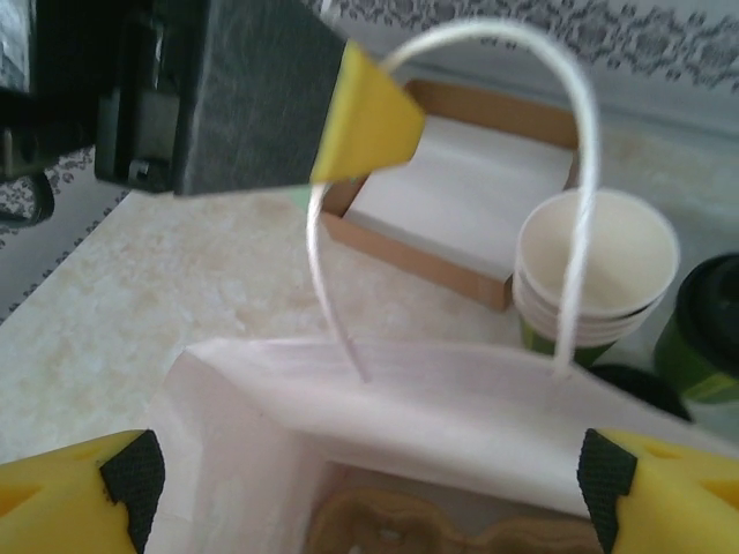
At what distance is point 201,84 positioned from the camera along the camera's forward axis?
0.342 feet

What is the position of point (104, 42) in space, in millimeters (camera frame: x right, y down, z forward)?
(-58, -52, 98)

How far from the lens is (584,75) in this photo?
1.718 ft

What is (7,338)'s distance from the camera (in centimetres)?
54.7

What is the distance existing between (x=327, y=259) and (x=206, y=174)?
0.389 m

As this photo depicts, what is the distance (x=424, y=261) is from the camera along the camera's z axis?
42.5cm

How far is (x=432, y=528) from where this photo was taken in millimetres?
331

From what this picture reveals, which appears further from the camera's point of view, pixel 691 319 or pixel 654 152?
pixel 654 152

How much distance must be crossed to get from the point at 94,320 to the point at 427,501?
432 mm

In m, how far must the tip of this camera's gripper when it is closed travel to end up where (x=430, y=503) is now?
0.281

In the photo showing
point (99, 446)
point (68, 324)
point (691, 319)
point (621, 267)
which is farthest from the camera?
point (68, 324)

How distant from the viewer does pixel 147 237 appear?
22.82 inches

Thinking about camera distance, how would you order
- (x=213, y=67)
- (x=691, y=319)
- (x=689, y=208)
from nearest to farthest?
1. (x=213, y=67)
2. (x=691, y=319)
3. (x=689, y=208)

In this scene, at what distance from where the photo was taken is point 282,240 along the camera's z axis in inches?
20.78

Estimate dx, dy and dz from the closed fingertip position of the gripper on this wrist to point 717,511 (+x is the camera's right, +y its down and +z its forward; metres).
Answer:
(0.046, -0.005, -0.033)

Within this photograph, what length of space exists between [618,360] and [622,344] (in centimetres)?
1.6

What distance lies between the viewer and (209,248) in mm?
547

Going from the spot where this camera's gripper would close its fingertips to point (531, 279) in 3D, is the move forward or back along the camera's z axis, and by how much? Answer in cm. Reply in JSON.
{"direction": "forward", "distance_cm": 17.7}

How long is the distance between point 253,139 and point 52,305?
1.909 feet

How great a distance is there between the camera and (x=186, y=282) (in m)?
0.529

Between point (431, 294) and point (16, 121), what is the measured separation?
38.7 cm

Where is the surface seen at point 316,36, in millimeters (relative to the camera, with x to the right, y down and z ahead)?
(-12, -56, 103)

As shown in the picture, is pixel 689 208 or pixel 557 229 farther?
pixel 689 208

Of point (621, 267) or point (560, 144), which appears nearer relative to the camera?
point (621, 267)

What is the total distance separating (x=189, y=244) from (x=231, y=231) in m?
0.056

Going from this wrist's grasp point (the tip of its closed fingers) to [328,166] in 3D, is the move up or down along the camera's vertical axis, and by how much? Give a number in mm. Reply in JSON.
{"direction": "up", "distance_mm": 65}

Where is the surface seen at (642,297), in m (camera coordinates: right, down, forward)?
(0.158, 0.009, 0.260)
